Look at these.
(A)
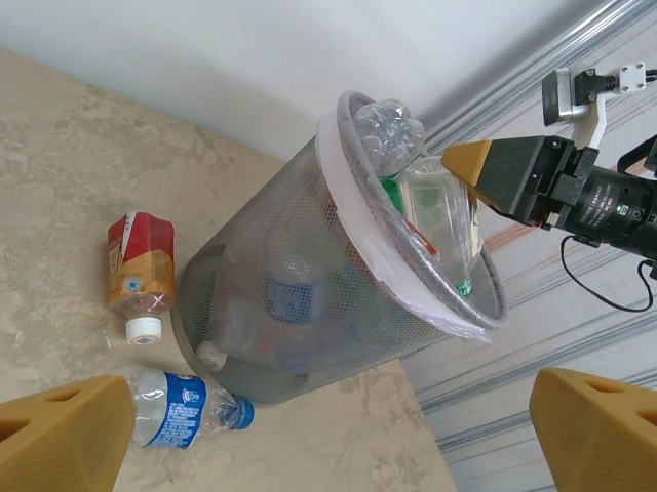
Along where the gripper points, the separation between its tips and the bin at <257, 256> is 25.7 centimeters.
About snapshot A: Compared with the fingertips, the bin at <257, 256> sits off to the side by 6.5 centimeters to the left.
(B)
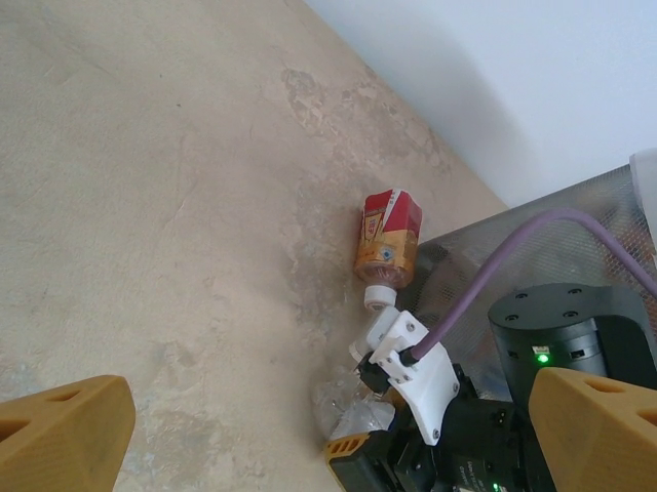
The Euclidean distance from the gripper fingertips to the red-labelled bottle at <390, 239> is 31.6 centimeters.
